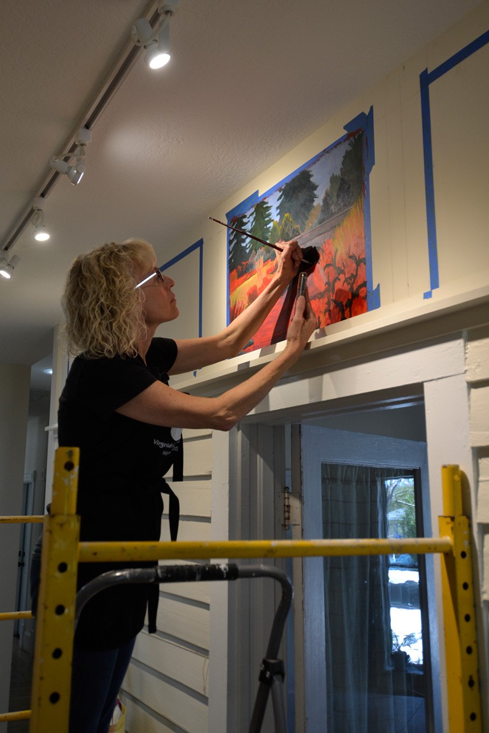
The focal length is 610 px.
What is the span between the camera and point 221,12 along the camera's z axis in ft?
5.46

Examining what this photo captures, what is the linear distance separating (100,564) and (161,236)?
2.03 meters

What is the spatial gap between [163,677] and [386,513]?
4.27 feet

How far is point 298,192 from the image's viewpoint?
2.26 meters

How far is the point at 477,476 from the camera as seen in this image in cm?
144

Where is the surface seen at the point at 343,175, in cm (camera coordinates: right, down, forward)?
(33, -63, 203)

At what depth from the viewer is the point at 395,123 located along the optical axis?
6.00 feet

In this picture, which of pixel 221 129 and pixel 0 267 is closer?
pixel 221 129

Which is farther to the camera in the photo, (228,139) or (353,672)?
(353,672)

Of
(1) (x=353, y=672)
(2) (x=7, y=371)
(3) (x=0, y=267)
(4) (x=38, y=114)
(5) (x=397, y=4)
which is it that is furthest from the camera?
(2) (x=7, y=371)

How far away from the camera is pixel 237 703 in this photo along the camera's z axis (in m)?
2.24

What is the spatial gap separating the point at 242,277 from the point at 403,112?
947 millimetres

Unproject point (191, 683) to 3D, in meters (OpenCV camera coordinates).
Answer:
(-0.22, 1.30, 2.52)

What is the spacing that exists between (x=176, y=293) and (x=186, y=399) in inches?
62.6

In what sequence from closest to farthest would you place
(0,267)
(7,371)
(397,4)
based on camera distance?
(397,4), (0,267), (7,371)

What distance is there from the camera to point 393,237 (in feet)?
5.89

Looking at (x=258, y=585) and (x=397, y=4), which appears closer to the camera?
(x=397, y=4)

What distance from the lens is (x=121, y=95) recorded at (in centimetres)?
200

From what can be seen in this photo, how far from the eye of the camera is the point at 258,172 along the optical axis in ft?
8.24

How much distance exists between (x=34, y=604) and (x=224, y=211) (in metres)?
1.83

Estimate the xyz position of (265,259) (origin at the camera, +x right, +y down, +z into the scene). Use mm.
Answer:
(83, -419, 2396)

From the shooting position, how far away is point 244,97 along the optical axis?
6.66 ft

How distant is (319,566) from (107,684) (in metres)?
1.17
